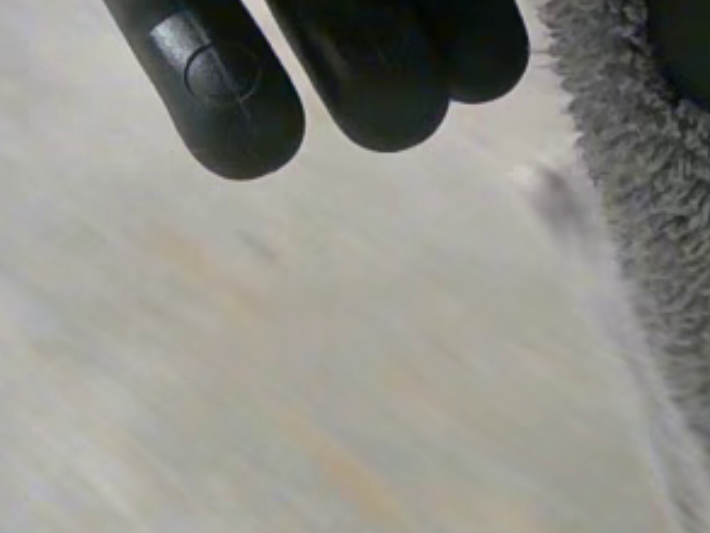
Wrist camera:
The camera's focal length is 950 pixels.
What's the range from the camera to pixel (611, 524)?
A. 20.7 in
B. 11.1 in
A. 20.7 in
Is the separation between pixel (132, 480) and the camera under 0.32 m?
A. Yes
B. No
B. No
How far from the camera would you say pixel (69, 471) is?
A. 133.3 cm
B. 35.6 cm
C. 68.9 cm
C. 68.9 cm
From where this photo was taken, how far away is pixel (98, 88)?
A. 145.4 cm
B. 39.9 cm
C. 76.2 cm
C. 76.2 cm
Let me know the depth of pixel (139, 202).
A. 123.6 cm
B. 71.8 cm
B. 71.8 cm
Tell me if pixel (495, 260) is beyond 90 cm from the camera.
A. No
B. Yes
A. No
